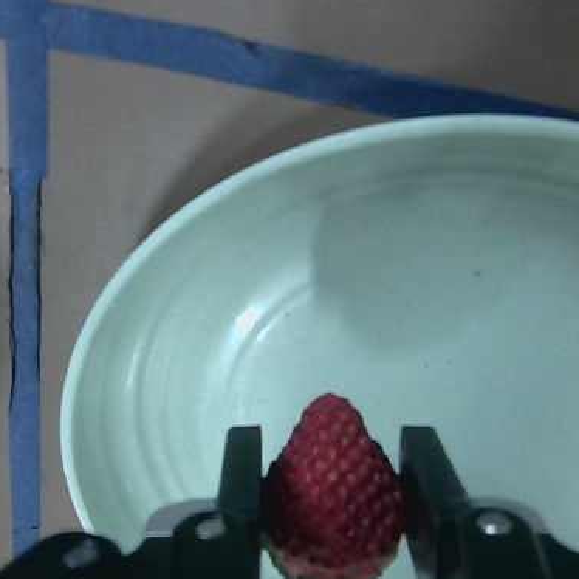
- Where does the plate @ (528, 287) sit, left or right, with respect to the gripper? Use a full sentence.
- Aligning the TCP with the plate @ (528, 287) requires a shift to the right.
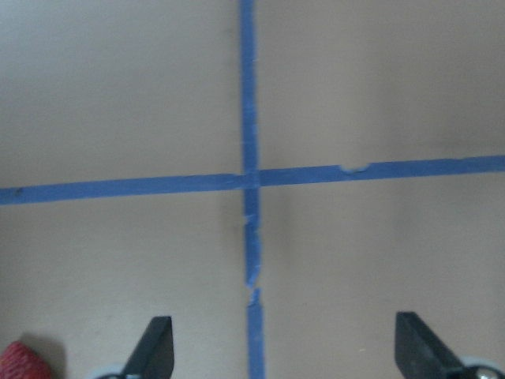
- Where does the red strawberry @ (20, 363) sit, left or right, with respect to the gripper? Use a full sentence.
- Aligning the TCP with the red strawberry @ (20, 363) requires a shift to the left.
